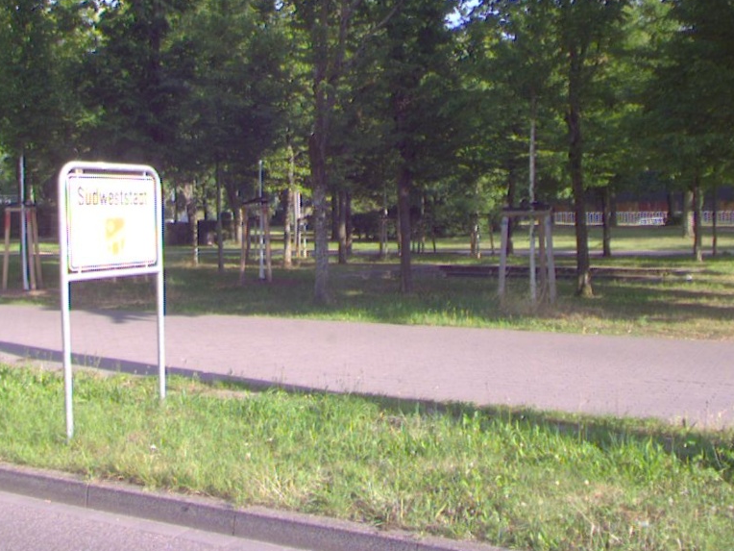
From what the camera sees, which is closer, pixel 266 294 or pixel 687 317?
pixel 687 317

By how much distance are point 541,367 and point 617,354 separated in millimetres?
991

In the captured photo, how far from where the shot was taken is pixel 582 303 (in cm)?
1357

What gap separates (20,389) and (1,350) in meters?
2.44

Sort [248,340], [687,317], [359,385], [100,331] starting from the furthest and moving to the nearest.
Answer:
1. [687,317]
2. [100,331]
3. [248,340]
4. [359,385]

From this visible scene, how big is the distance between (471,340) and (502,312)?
2214mm

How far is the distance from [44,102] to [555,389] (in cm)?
1167

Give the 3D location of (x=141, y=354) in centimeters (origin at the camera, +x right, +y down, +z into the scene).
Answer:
(-222, 75, 914)

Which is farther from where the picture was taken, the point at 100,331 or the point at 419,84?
the point at 419,84

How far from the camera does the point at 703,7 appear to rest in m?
9.91

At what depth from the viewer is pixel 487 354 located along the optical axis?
352 inches

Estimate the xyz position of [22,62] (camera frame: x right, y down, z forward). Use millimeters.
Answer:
(-6881, -4068, 18103)

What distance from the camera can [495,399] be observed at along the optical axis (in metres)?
6.96

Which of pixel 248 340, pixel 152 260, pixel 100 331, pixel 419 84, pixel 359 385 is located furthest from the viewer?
pixel 419 84

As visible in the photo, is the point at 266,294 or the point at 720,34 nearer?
the point at 720,34

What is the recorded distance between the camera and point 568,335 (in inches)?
396

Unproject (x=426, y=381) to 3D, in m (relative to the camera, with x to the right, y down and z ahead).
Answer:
(0.45, 0.81, 7.71)

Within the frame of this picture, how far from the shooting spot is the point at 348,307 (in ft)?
41.7

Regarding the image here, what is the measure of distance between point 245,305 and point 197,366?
479 centimetres

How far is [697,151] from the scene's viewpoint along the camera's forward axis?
10.1 meters

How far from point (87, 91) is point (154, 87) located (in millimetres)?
964

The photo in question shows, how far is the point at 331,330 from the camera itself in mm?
10496

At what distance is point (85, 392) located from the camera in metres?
7.13
